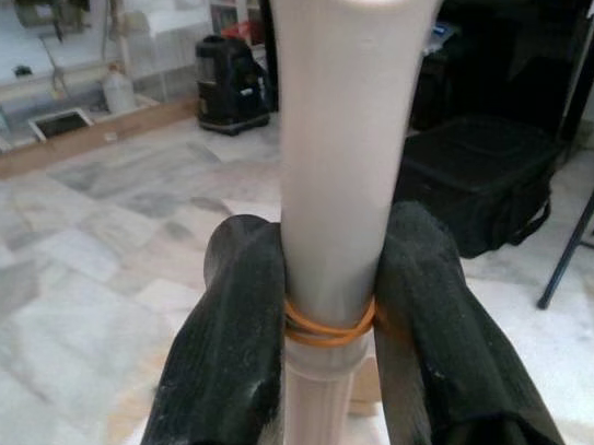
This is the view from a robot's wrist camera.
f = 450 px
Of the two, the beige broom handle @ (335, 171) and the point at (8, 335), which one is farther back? The point at (8, 335)
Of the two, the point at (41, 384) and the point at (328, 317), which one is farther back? The point at (41, 384)
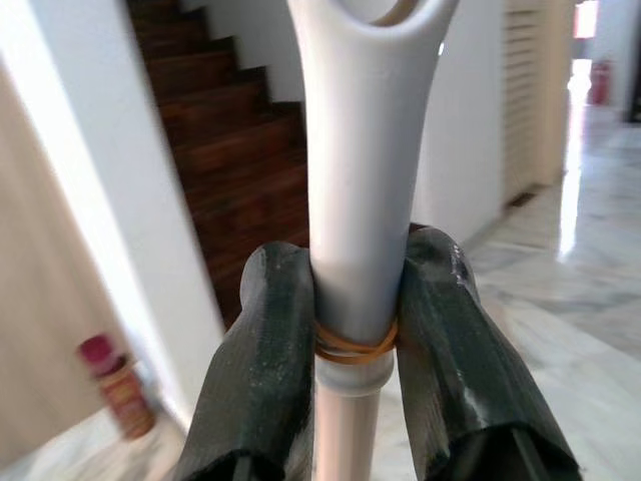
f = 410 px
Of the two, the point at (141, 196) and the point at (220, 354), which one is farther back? The point at (141, 196)
